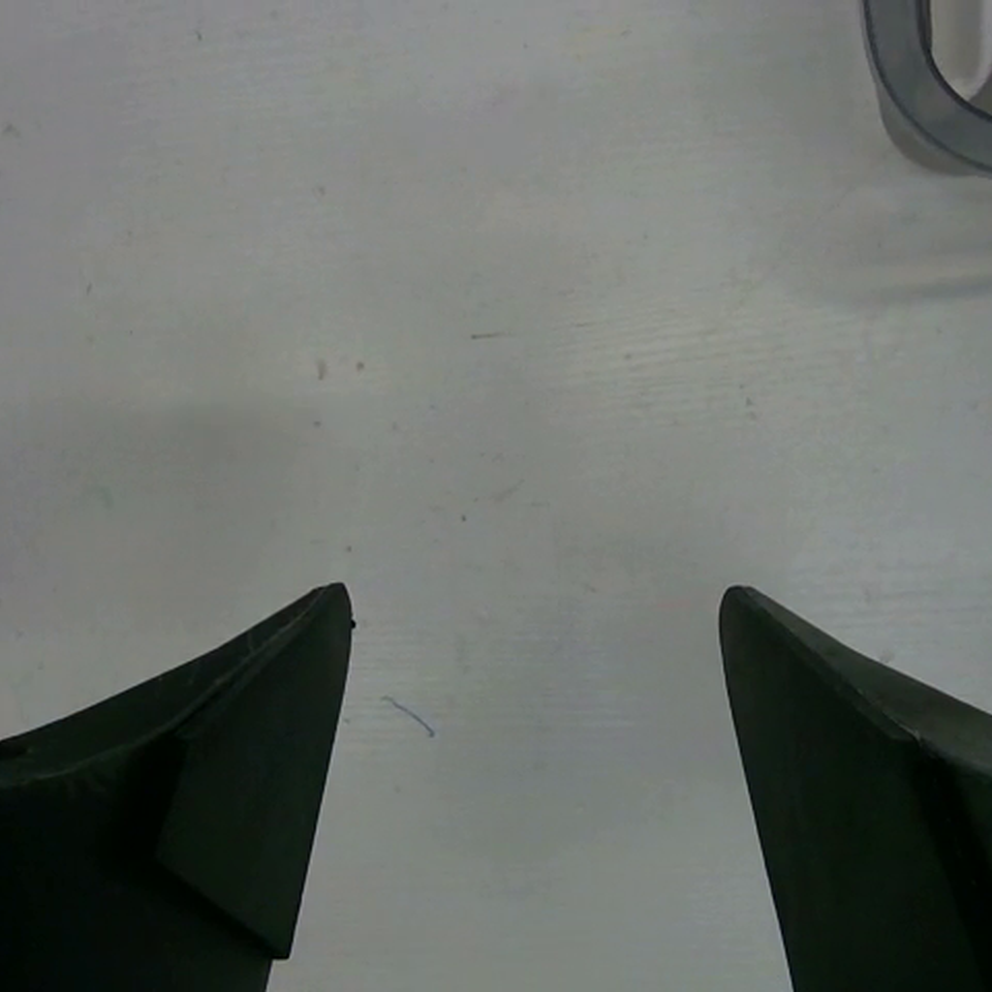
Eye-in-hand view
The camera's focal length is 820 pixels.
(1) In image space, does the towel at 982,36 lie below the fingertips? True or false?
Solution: false
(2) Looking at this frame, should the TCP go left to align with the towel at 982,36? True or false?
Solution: false
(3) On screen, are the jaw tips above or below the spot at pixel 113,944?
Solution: above
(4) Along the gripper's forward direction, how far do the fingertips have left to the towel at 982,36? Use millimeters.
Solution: 177
